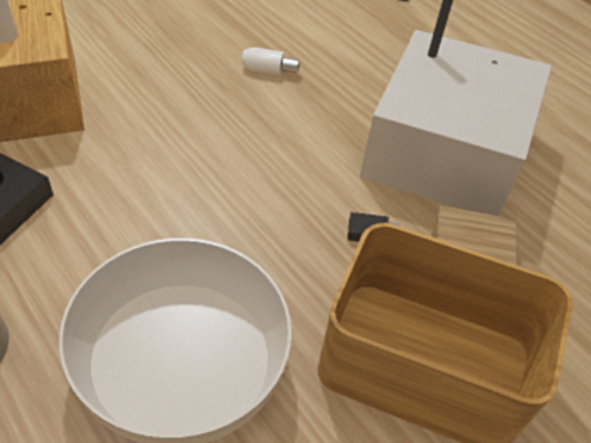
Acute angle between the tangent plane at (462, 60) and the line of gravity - 90 deg
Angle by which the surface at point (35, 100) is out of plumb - 0 deg
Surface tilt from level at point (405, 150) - 90 deg
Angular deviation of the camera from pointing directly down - 41 deg
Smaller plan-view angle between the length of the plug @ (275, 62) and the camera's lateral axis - 12 deg
